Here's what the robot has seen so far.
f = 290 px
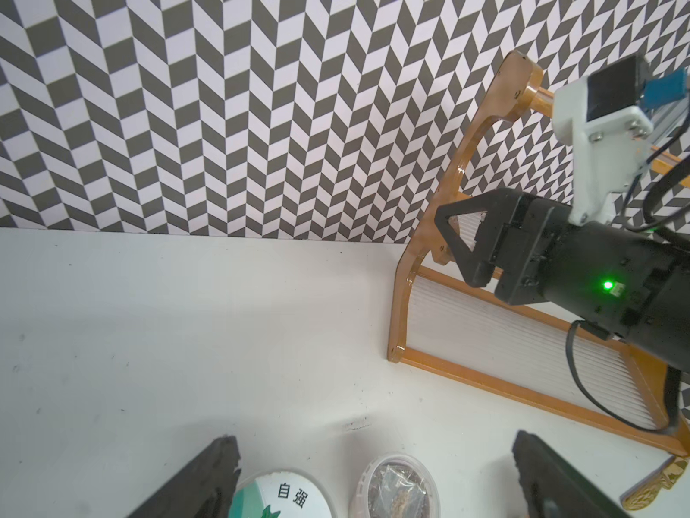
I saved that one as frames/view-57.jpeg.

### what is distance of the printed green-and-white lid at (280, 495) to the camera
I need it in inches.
7.3 in

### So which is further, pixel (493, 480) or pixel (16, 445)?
Pixel (493, 480)

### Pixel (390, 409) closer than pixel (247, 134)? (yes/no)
Yes

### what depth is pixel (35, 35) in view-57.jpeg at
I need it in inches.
11.1 in

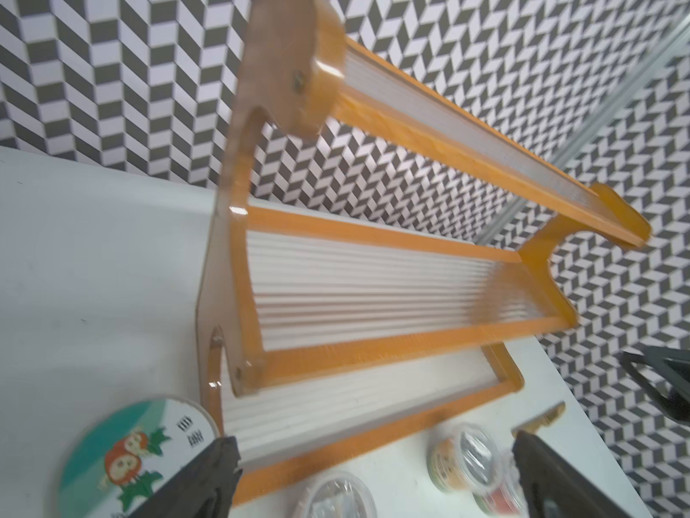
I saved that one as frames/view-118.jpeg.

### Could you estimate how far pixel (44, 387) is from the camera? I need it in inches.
9.8 in

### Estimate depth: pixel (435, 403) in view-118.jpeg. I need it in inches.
16.3 in

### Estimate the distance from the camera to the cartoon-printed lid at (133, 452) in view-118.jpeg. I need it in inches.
7.1 in

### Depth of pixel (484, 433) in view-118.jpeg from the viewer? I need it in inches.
13.7 in

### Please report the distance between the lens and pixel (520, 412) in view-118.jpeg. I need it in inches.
19.1 in

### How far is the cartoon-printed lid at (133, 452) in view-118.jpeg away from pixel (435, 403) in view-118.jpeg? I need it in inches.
14.4 in

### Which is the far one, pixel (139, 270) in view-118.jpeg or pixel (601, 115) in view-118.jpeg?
Pixel (601, 115) in view-118.jpeg

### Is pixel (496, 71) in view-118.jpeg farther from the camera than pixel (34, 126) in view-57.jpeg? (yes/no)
Yes

